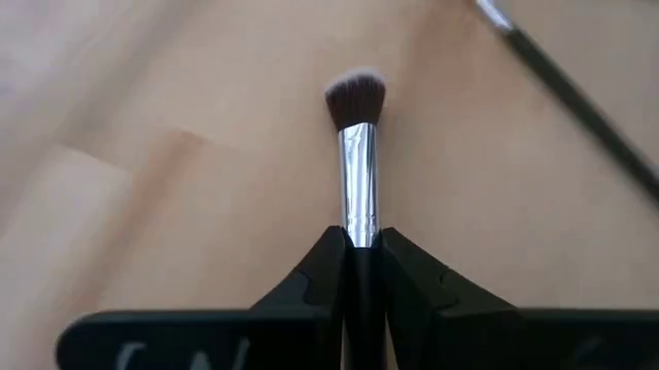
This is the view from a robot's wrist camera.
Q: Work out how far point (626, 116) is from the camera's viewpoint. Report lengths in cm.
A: 12.2 cm.
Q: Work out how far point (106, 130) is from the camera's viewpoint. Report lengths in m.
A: 0.151 m.
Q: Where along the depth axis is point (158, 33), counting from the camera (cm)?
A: 17.0 cm.
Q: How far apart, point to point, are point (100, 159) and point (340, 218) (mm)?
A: 110 mm.
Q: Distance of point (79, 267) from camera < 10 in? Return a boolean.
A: True
